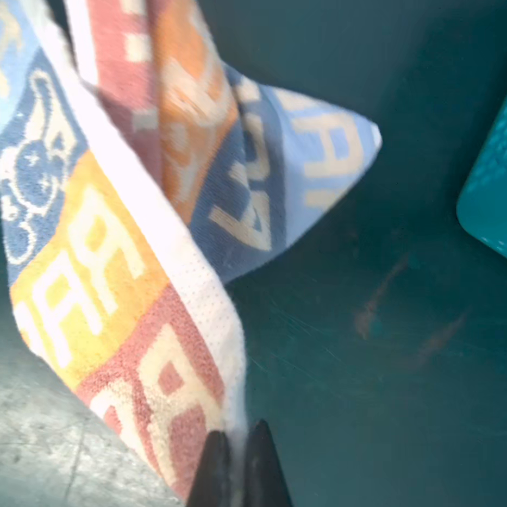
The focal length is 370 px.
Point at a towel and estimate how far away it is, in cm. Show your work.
Pixel: (236, 175)
Opposite edges: (18, 327), (245, 76)
Size in the image = sqrt((245 - 18)**2 + (327 - 76)**2) = 338 px
Actual size ~ 16.4 cm
Depth = focal length * actual size / size in the image = 370 * 16.4 / 338 = 18.0 cm
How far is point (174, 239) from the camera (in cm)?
10.3
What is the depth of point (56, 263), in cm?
14.1
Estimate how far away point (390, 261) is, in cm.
23.5
